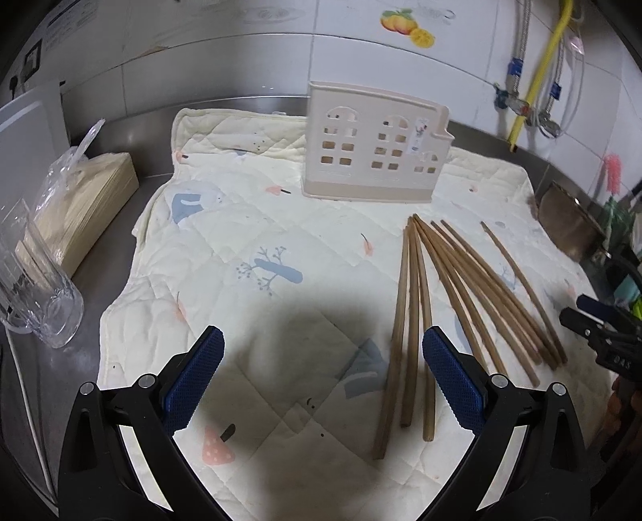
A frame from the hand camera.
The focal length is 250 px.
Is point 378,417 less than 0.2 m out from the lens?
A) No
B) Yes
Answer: B) Yes
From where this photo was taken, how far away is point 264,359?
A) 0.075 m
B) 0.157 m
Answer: B) 0.157 m
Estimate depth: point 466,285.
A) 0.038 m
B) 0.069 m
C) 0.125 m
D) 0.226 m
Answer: D) 0.226 m
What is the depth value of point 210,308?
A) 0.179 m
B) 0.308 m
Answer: A) 0.179 m
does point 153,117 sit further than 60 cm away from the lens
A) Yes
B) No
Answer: B) No
